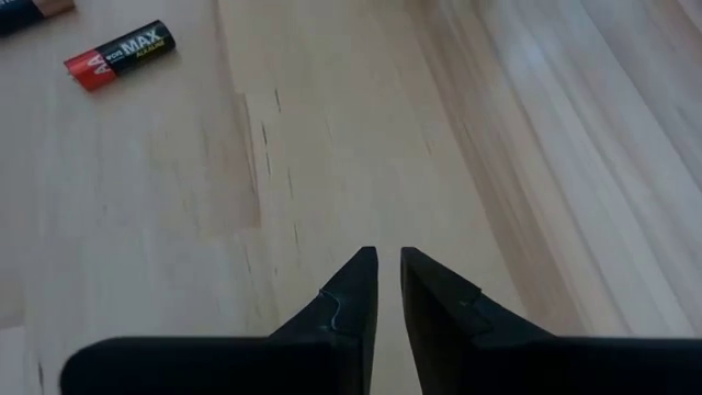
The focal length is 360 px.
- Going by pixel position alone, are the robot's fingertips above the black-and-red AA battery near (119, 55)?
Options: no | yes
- no
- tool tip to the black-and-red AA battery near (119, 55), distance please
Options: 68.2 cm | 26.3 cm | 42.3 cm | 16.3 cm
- 16.3 cm
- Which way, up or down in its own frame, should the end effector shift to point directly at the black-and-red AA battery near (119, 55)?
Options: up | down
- up
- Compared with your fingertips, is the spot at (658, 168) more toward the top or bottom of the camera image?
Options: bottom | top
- top
